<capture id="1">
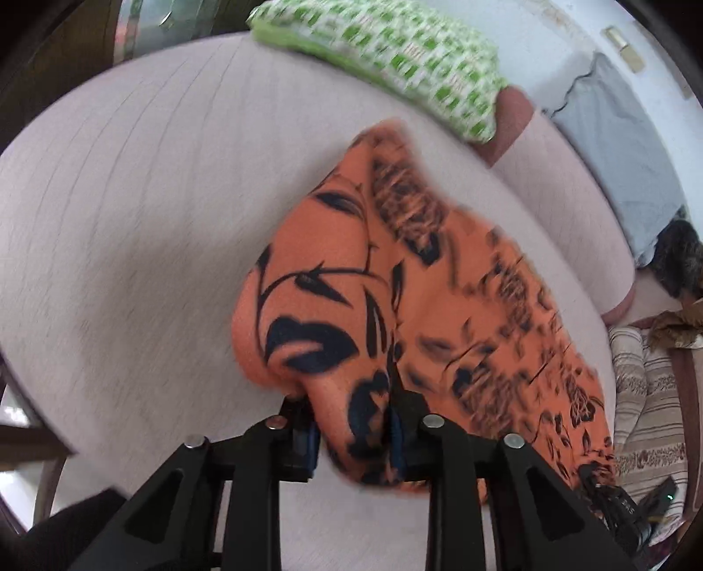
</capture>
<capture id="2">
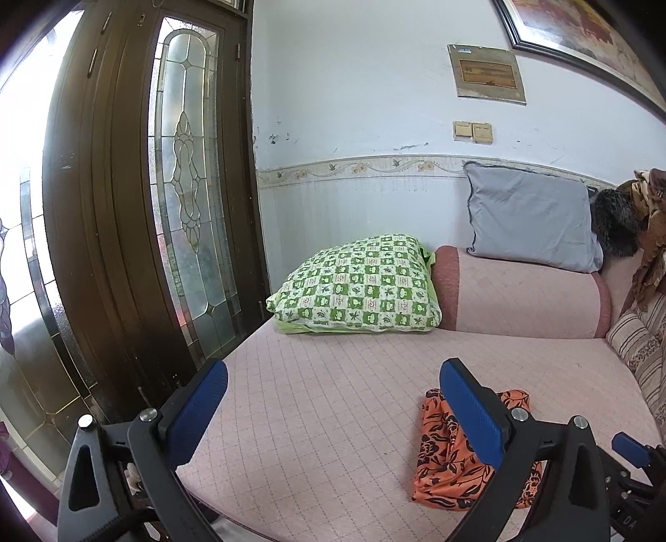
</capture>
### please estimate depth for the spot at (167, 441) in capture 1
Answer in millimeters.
103 mm

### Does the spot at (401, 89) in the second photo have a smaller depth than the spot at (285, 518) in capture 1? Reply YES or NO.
NO

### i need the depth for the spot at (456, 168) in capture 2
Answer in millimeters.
913 mm

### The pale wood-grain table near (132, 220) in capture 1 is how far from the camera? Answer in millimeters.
131 mm

